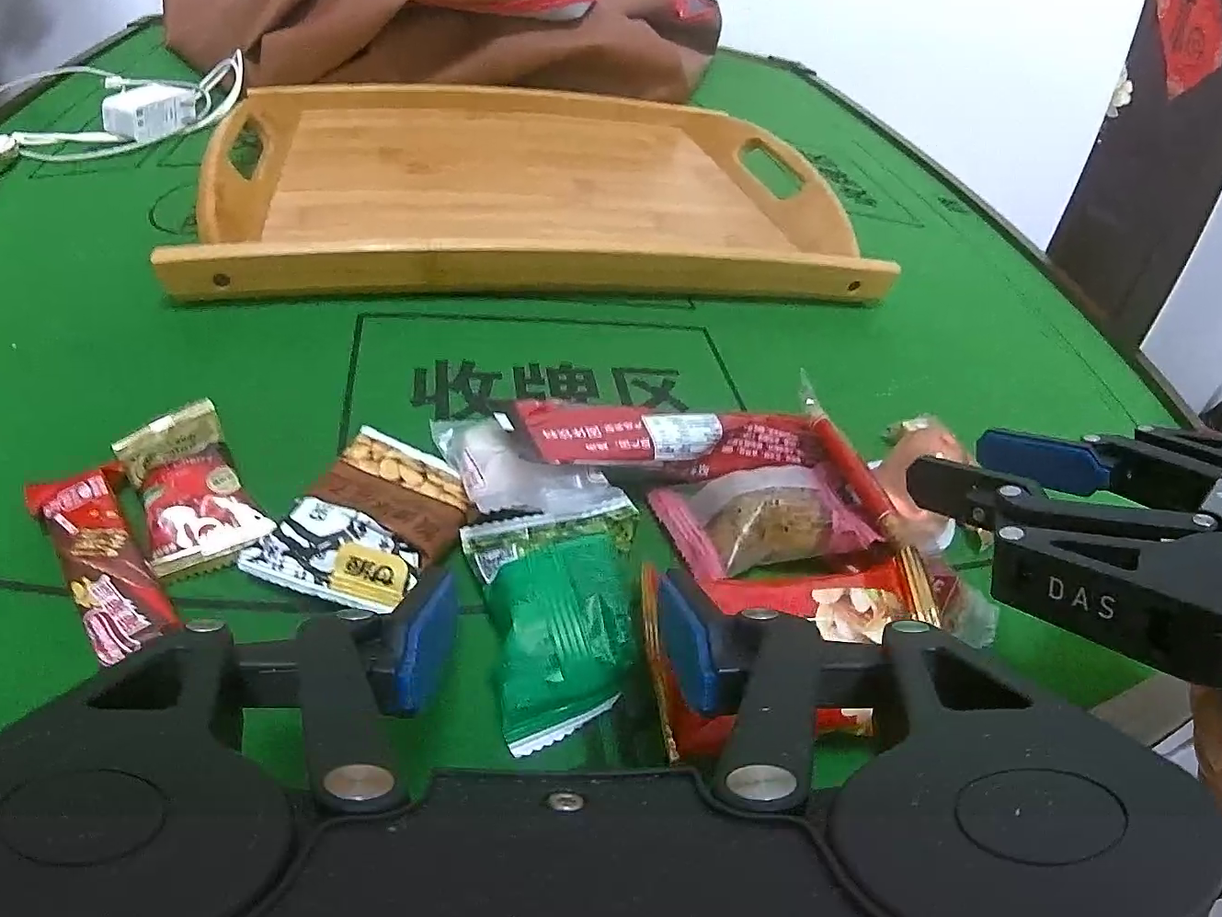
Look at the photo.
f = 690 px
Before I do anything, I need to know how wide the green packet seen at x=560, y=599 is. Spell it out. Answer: Three centimetres
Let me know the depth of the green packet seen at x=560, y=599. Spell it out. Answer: Seventeen centimetres
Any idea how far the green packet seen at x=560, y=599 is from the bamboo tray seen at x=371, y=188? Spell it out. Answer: Twenty-seven centimetres
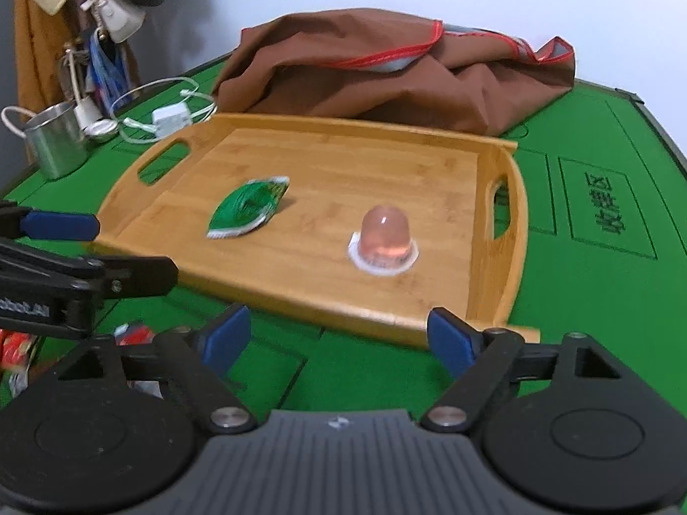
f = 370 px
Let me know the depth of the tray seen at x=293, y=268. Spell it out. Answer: Twenty-six centimetres
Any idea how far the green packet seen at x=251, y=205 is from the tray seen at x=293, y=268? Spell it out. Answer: Six centimetres
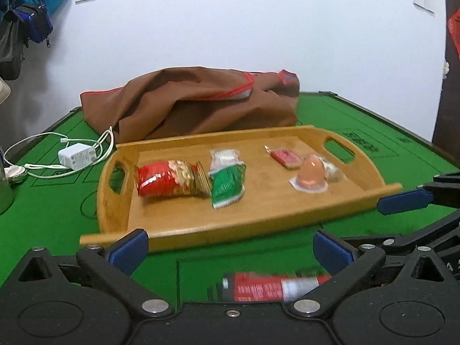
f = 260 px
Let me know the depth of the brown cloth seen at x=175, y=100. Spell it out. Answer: Forty-one centimetres
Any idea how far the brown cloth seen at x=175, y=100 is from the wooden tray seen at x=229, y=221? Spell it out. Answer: Twenty-five centimetres
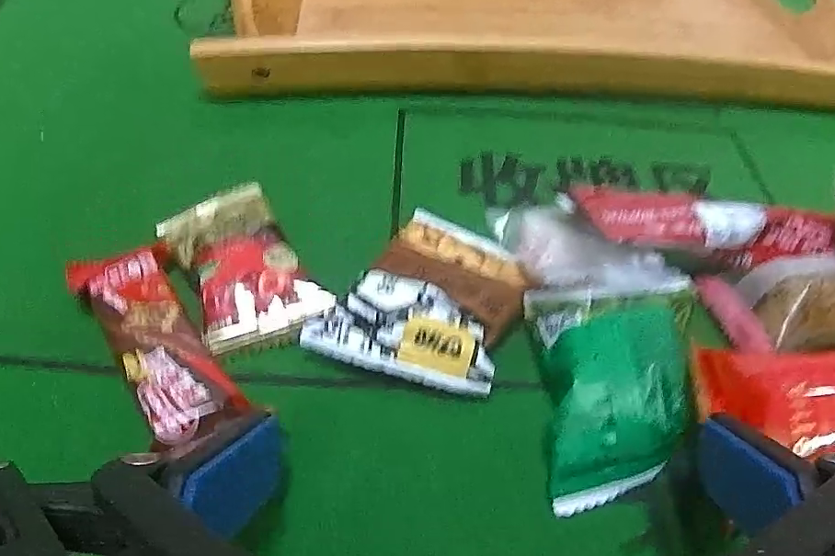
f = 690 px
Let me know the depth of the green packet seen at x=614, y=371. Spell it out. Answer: Seventeen centimetres
